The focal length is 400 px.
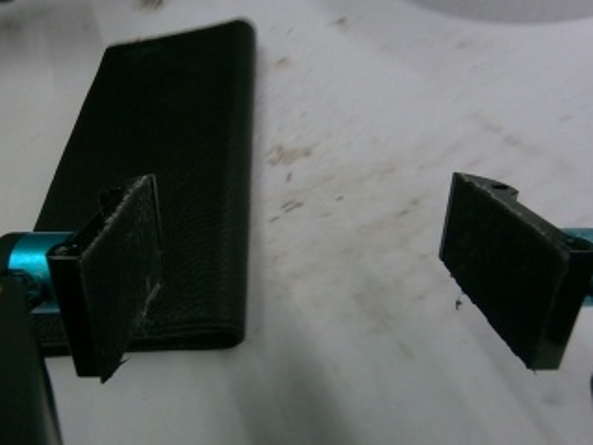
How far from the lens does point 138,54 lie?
0.232m

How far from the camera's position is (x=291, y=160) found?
0.190 metres

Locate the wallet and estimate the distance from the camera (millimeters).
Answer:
(164, 158), 177 millimeters

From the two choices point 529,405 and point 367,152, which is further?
point 367,152

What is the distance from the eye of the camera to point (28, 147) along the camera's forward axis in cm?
22.4

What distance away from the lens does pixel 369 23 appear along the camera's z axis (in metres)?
0.250

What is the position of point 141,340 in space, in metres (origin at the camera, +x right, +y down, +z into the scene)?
(-0.053, 0.040, 0.134)

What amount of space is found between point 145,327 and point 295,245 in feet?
0.211

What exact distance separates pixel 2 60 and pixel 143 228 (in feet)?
0.970

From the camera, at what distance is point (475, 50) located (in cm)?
22.0

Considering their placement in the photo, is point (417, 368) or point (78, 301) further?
point (417, 368)

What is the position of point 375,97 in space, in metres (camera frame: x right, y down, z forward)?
(0.040, -0.064, 0.208)

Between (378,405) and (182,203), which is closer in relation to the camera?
(378,405)

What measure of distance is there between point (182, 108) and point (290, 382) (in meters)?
0.138

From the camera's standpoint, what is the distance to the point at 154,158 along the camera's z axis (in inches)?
6.98

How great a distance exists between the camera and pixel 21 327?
58 millimetres

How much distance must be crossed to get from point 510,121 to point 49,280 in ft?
0.626

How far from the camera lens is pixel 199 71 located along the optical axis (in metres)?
0.212
